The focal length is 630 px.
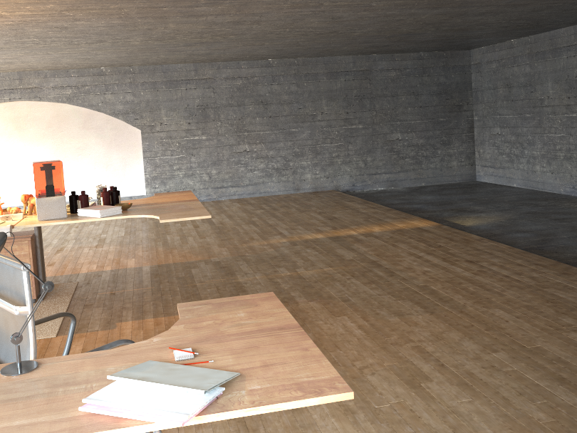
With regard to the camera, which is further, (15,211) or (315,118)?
(315,118)

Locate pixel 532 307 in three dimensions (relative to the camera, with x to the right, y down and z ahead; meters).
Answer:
(1.68, 0.62, 4.47)

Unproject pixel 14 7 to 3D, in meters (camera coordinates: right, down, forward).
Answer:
(-2.34, -1.78, 5.18)

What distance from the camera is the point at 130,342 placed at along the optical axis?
220 centimetres

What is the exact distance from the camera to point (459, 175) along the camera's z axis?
1258 centimetres

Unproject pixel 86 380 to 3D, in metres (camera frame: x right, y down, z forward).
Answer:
(-0.55, 0.45, 1.75)

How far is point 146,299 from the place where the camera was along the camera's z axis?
17.2 ft

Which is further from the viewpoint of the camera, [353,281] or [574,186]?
[574,186]

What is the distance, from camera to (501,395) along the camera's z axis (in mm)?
3177

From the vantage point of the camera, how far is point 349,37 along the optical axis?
8890mm

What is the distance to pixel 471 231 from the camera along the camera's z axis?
25.1 ft

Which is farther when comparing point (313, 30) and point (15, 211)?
point (313, 30)

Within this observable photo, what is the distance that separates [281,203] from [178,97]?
8.94 ft

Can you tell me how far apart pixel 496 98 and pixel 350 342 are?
8.89 meters

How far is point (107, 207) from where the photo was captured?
501 centimetres

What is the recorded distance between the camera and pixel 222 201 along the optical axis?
37.0ft

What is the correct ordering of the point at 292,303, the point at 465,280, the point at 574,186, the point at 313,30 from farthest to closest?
the point at 574,186 > the point at 313,30 > the point at 465,280 > the point at 292,303

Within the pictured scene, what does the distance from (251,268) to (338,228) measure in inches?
82.9

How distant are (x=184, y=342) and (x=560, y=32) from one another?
948 cm

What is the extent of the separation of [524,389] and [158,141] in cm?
892

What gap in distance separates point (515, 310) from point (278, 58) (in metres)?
7.95

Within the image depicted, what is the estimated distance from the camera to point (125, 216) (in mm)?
4919

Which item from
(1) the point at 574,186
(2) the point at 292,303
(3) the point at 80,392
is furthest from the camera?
(1) the point at 574,186
